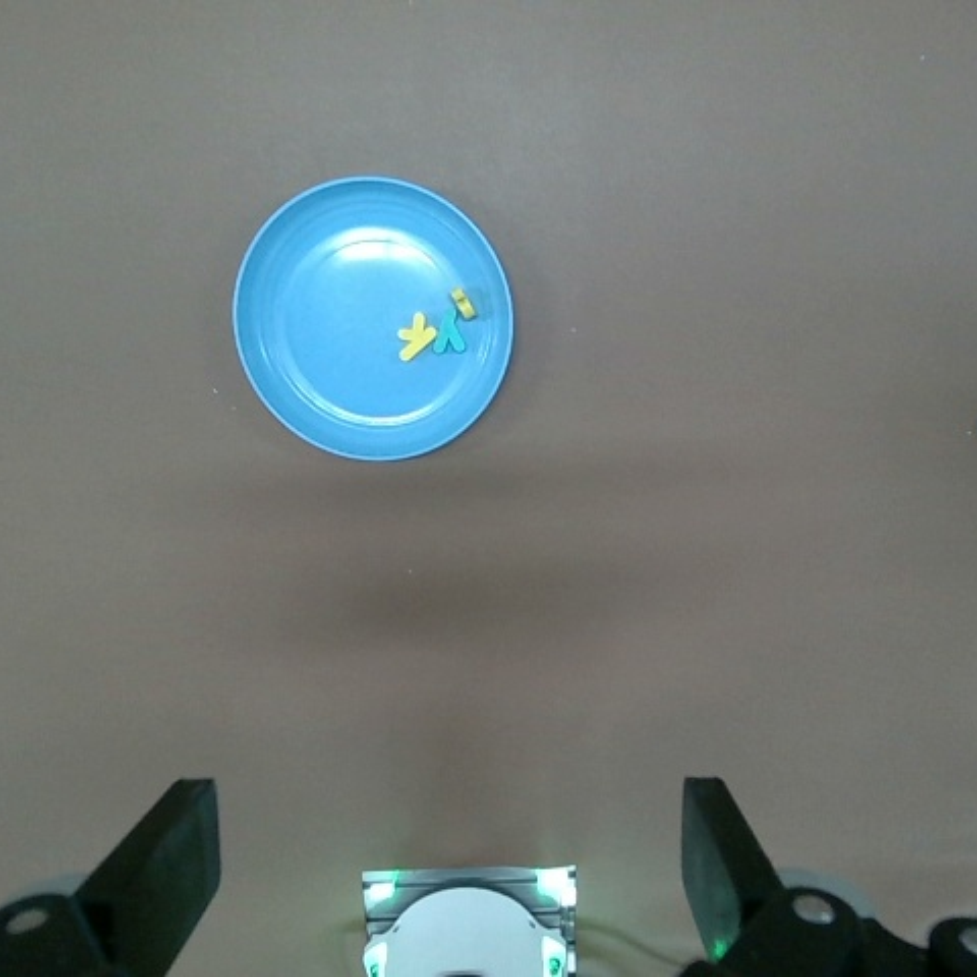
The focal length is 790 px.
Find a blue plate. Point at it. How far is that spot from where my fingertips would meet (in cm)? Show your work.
Where the fingertips would meet: pixel (453, 795), depth ≈ 16.4 cm
Blue plate: pixel (363, 255), depth ≈ 56.5 cm
Ahead = object depth − fingertip depth = 56.5 − 16.4 = 40.1 cm
Right of the fingertips ≈ -9.0 cm
Down from the fingertips ≈ -23.6 cm
Total distance = √(ahead² + right² + down²) = √(40.1² + (-9.0)² + (-23.6)²) = 47.4 cm
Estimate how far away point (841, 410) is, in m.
0.613
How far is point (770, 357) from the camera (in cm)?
60.0
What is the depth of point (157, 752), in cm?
67.2
